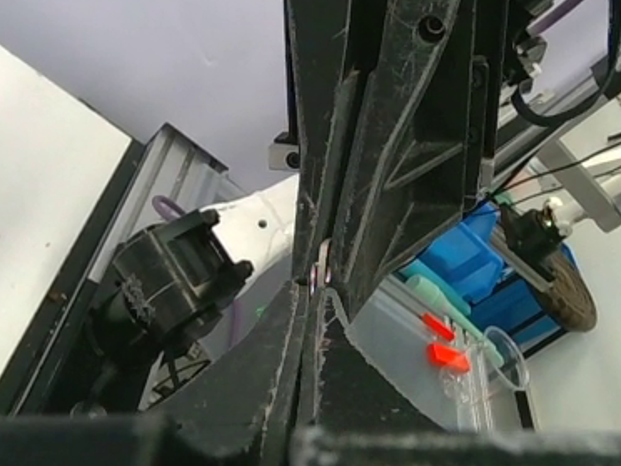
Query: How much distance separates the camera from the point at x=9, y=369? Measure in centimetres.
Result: 48.5 cm
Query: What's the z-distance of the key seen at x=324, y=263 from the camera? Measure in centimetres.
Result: 16.0 cm
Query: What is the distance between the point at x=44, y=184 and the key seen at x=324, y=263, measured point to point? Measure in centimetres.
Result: 50.9 cm
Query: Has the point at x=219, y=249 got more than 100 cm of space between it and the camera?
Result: No
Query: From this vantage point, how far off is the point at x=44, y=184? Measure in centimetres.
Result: 60.3 cm
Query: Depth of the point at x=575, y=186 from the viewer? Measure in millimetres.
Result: 774 mm
